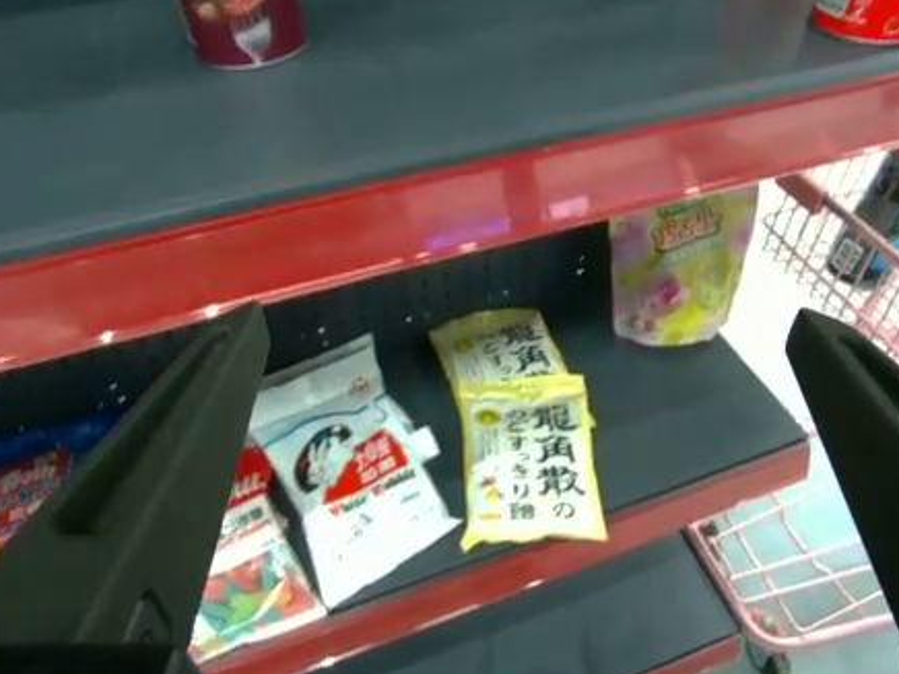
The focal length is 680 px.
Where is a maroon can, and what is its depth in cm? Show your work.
Pixel: (242, 9)
Endpoints: (188, 22), (302, 22)
Apparent span = 302 − 188 = 114 px
Actual span ≈ 6.1 cm
Depth = focal length × actual span ÷ apparent span = 680 × 6.1 ÷ 114 = 36.4 cm
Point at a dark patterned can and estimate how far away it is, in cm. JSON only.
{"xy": [875, 9], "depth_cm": 37.5}
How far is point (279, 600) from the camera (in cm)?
57.2
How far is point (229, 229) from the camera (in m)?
0.283
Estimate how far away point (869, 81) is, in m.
0.357
